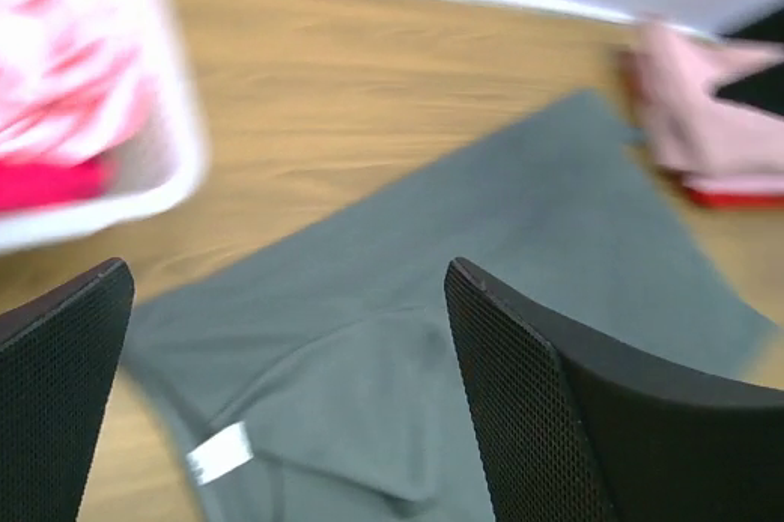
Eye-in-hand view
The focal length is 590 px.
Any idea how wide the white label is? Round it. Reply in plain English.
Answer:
The breadth of the white label is about 0.02 m.
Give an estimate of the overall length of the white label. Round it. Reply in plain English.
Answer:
The maximum extent of the white label is roughly 0.04 m.
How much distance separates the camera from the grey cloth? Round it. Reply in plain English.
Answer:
In camera coordinates, the grey cloth has a depth of 0.43 m.
